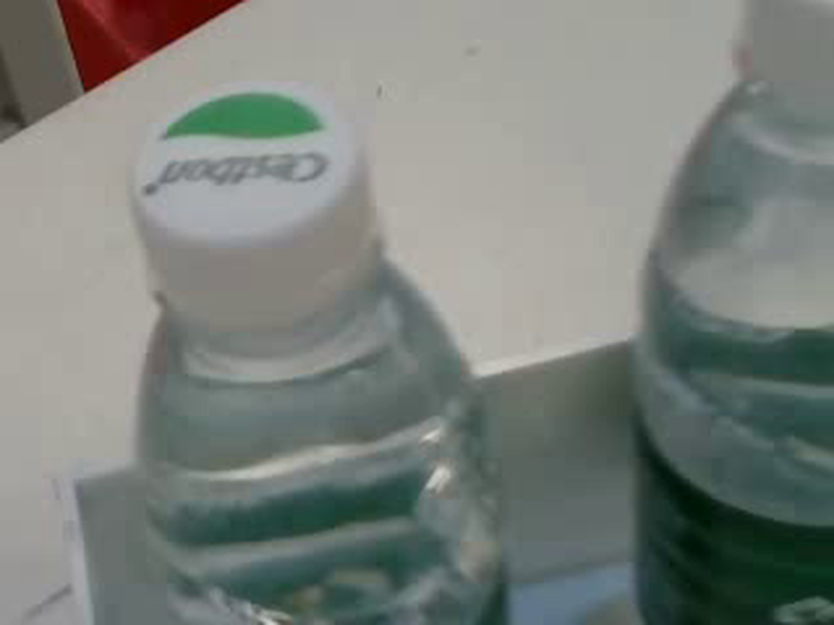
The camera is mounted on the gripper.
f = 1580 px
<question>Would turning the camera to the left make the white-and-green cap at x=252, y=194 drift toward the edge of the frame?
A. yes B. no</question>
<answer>B. no</answer>
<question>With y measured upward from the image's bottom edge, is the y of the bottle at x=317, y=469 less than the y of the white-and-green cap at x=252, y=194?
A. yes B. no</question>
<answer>A. yes</answer>
